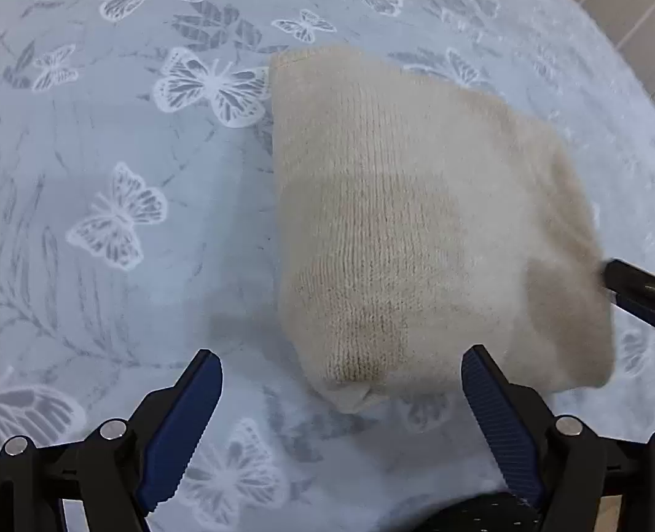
depth reading for the folded beige knit garment seen at (419, 231) ... 19 cm
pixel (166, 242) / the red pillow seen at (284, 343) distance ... no red pillow in this image
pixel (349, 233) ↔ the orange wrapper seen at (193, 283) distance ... not in frame
